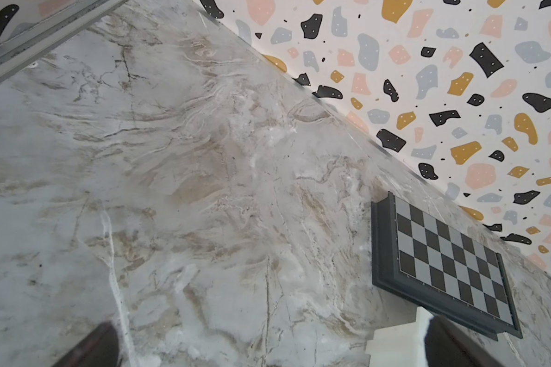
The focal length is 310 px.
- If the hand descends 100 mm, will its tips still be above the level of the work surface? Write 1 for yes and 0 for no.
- 1
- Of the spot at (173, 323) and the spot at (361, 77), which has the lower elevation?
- the spot at (173, 323)
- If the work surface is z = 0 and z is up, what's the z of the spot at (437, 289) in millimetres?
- 37 mm
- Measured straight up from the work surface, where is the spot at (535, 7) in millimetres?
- 268 mm
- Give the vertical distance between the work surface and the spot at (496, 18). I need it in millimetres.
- 236 mm
